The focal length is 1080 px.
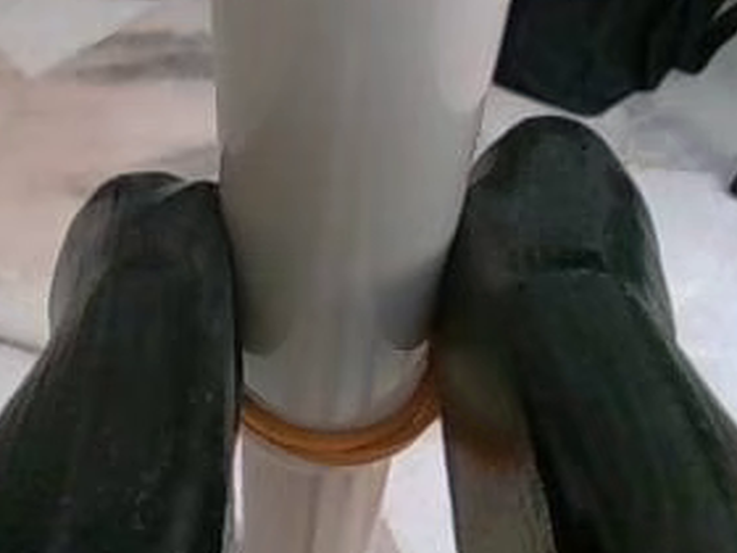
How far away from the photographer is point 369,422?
0.10 metres

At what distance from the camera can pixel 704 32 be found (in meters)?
1.22

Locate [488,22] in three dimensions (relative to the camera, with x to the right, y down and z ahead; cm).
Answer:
(0.8, -1.8, 7.4)

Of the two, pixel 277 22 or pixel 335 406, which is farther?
pixel 335 406

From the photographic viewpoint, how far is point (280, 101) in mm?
75

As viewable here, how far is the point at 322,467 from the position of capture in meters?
0.11

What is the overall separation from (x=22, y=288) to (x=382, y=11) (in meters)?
0.95

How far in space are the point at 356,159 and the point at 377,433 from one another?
3.8 cm

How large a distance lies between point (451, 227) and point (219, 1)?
0.092 feet

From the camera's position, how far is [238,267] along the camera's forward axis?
0.295 ft

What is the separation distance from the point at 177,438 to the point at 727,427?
35mm

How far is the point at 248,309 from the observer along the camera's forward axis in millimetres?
94

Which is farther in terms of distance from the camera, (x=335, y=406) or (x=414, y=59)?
(x=335, y=406)

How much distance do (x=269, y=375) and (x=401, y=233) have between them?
0.075ft

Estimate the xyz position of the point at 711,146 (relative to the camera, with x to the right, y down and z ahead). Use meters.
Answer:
(0.362, -0.141, 1.167)

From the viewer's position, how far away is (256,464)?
0.380 feet

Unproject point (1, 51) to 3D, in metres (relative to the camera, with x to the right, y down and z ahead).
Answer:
(-0.420, -0.256, 1.162)

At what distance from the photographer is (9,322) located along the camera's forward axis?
36.86 inches

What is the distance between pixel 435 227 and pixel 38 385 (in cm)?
3.4

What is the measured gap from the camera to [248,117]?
78 millimetres
